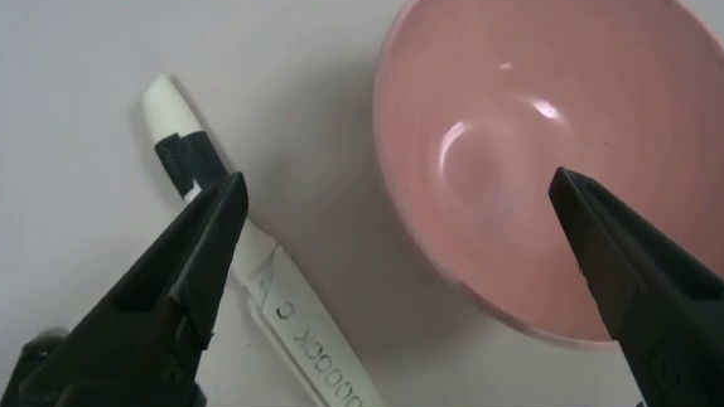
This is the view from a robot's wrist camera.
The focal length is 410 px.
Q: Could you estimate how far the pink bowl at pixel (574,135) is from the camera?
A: 21.0 cm
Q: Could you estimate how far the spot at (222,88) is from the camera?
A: 21.5 cm
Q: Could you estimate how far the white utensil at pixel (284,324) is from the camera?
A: 18.3 cm
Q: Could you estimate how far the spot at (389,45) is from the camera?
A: 14.7 cm
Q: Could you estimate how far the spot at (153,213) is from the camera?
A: 19.5 cm
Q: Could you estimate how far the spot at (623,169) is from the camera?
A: 19.2 cm
